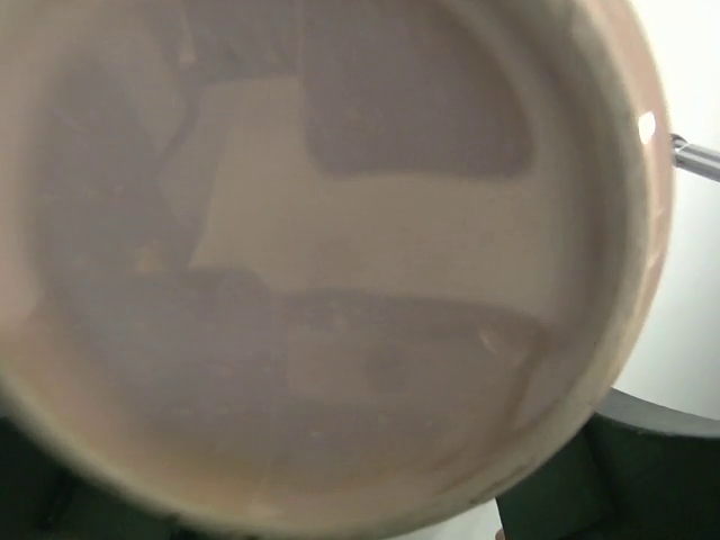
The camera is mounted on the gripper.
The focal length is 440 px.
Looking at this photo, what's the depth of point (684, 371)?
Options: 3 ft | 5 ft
5 ft
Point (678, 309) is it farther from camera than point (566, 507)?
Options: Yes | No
Yes
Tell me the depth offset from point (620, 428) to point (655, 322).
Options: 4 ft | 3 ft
4 ft
